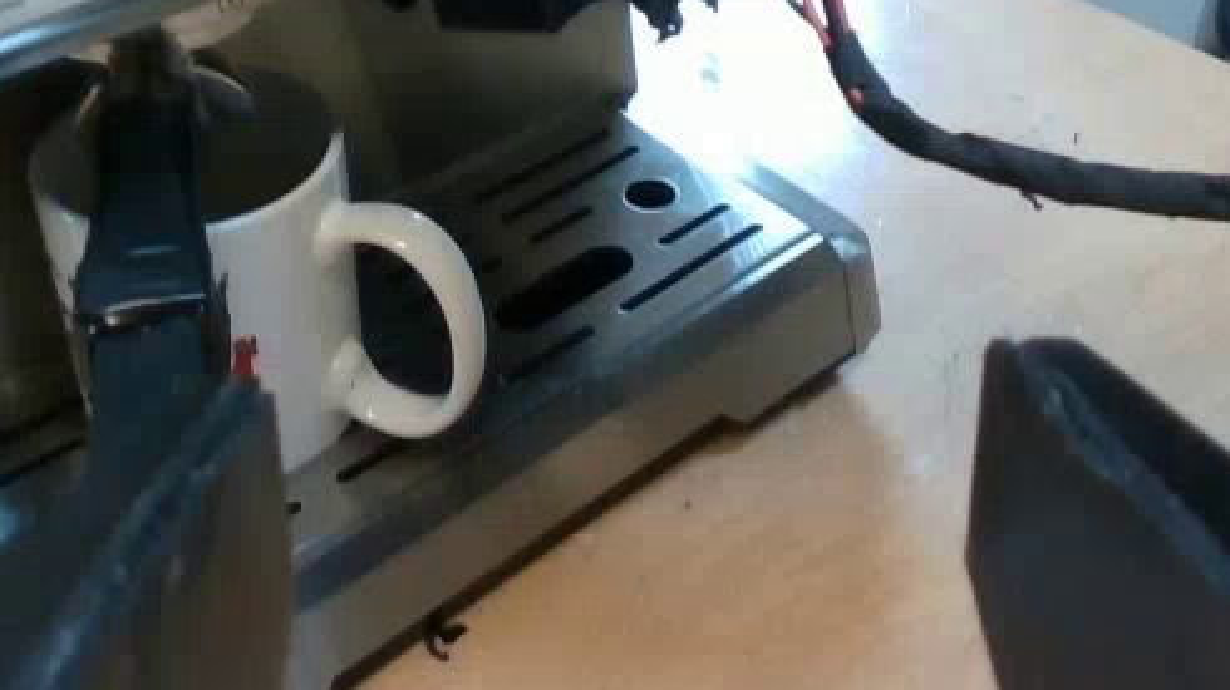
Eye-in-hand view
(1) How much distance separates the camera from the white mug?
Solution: 387mm.
